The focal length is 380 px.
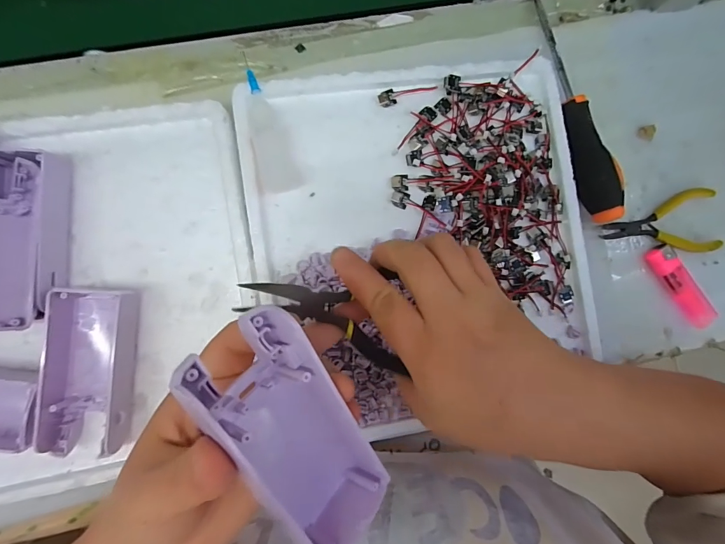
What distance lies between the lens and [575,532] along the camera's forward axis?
0.205m

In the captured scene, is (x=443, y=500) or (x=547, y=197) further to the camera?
(x=547, y=197)

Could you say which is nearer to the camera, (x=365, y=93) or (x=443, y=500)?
(x=443, y=500)

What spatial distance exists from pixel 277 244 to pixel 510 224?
0.590 ft

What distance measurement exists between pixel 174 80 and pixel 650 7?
411mm

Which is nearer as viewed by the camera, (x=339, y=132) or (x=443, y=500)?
(x=443, y=500)

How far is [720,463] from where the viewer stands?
0.696 ft

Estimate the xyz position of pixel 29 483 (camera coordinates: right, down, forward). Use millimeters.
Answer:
(-223, 142, 277)

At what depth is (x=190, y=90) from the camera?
11.88 inches

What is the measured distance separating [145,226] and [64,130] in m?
0.087

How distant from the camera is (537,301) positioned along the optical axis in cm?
29.1

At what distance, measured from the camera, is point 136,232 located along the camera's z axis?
0.920ft

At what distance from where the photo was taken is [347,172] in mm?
291

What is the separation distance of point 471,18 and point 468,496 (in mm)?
360

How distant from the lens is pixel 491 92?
0.291 metres

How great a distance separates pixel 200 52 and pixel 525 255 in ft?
0.993

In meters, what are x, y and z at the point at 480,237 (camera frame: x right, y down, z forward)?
(0.092, -0.027, 0.285)

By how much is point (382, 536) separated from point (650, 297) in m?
0.286

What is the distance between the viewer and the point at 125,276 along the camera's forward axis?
28.3cm

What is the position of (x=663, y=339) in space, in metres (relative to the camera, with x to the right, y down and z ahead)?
(0.262, 0.058, 0.311)

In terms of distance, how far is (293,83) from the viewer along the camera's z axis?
0.923 ft
